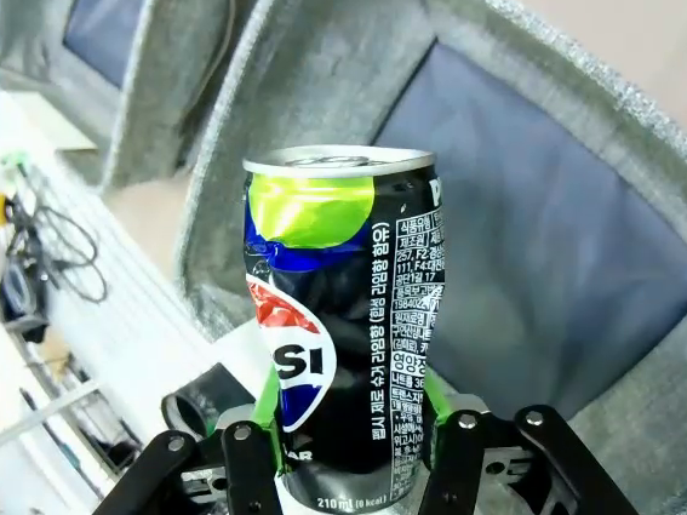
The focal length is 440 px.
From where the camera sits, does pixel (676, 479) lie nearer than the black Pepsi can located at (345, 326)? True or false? False
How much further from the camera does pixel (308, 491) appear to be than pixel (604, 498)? 4.4 centimeters
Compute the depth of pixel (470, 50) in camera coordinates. 20.9 centimeters
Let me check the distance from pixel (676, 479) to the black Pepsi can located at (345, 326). 19.3 centimeters
